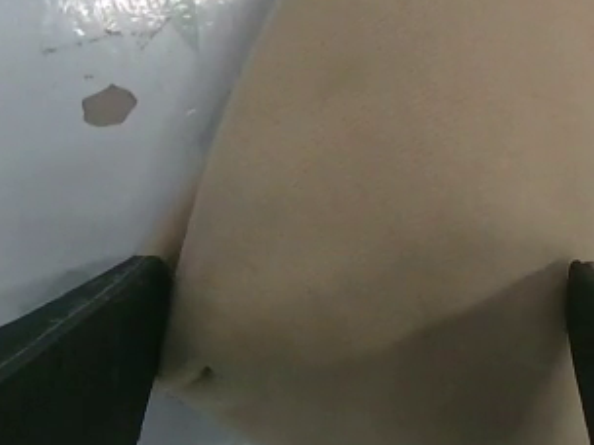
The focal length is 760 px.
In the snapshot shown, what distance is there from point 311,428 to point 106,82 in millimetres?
82

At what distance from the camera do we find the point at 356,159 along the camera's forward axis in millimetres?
152

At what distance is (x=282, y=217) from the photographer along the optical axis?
5.99 inches

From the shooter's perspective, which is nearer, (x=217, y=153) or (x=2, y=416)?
(x=2, y=416)

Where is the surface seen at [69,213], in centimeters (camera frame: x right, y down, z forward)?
(-4.4, -0.2, 15.9)

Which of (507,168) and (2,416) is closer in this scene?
(2,416)

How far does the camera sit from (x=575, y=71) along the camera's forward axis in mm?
161

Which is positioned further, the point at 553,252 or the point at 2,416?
the point at 553,252

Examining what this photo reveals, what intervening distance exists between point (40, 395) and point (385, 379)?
0.256 feet

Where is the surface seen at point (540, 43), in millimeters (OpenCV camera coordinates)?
(53, -39, 158)

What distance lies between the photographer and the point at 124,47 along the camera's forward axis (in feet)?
0.511

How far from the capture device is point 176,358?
0.518 ft

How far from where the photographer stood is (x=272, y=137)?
0.491 ft

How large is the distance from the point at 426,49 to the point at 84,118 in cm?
7.0

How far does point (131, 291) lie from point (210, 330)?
2.5cm

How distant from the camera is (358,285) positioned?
156 millimetres

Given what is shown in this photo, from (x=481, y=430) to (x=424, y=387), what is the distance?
0.016 metres

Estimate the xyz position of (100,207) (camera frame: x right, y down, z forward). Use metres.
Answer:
(-0.039, -0.003, 0.160)

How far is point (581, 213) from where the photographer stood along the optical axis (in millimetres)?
163

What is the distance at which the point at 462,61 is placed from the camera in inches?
6.07

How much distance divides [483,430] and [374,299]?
0.127 feet
